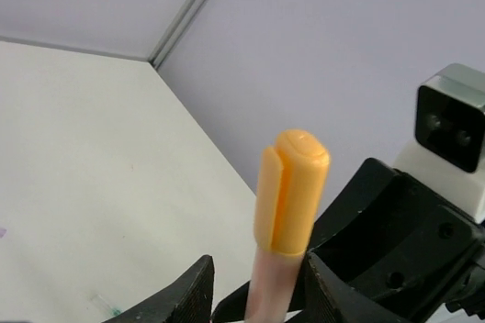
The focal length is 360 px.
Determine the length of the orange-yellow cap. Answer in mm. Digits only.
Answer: 44
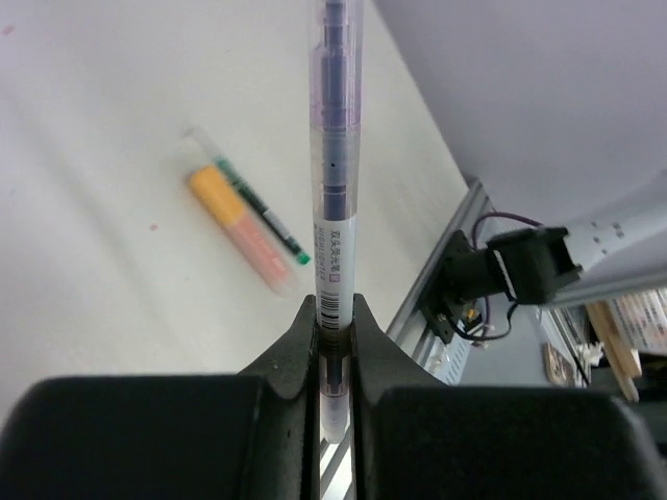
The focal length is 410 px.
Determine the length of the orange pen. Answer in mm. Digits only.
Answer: 121
